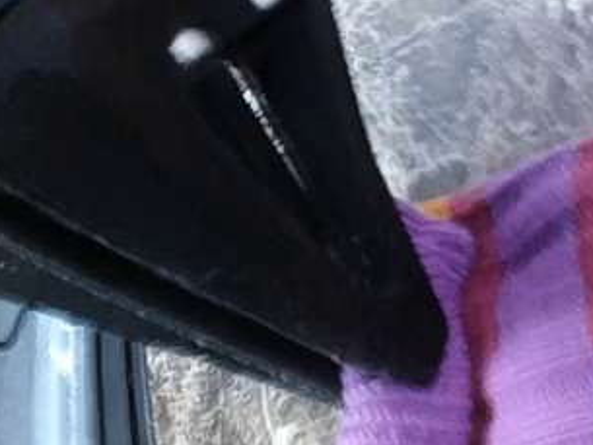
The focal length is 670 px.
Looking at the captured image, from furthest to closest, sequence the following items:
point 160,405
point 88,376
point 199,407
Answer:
point 88,376 > point 160,405 > point 199,407

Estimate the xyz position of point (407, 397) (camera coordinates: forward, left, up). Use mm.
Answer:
(98, -16, -27)

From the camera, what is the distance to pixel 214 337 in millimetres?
94

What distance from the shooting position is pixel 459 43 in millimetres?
147

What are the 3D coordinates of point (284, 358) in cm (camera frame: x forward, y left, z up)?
(10.0, 0.2, -2.1)

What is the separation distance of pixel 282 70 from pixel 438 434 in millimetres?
61

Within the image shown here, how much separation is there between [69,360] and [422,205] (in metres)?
0.226

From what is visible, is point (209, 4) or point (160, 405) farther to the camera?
point (160, 405)

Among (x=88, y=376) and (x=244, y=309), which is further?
(x=88, y=376)

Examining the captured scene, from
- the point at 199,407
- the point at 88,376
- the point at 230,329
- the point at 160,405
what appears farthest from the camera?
the point at 88,376

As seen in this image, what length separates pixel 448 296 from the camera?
0.356 ft

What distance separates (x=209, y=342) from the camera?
94mm

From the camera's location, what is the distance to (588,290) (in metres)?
0.088

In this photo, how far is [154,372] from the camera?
8.88 inches

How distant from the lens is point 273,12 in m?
0.096

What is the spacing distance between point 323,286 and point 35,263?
38 millimetres

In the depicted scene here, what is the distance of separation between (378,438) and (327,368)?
0.014 meters

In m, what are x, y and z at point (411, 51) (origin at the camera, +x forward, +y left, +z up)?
(0.161, -0.028, 0.043)

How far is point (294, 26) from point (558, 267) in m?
0.055

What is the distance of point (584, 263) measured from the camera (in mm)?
90

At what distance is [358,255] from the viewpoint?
0.336 ft

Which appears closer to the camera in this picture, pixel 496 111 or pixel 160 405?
pixel 496 111

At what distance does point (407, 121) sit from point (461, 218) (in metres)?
0.042
